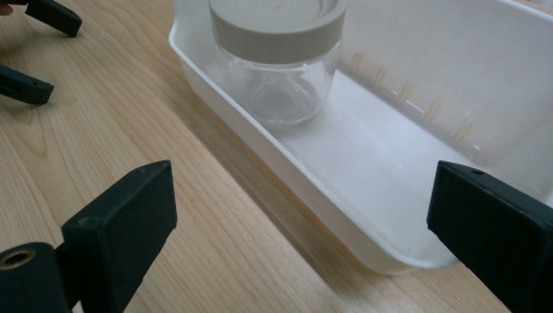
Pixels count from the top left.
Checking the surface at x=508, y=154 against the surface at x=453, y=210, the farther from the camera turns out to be the surface at x=508, y=154.
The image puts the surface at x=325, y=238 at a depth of 173 mm.
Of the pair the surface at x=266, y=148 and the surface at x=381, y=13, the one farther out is the surface at x=381, y=13.
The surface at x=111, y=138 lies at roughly 215 mm from the camera.
